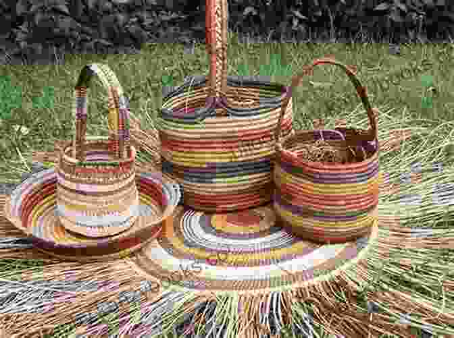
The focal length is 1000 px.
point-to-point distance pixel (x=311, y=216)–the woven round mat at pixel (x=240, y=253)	0.5 ft.
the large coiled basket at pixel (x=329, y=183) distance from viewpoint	6.5 ft.
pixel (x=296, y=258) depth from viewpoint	6.5 ft.
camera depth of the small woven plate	6.4 ft.
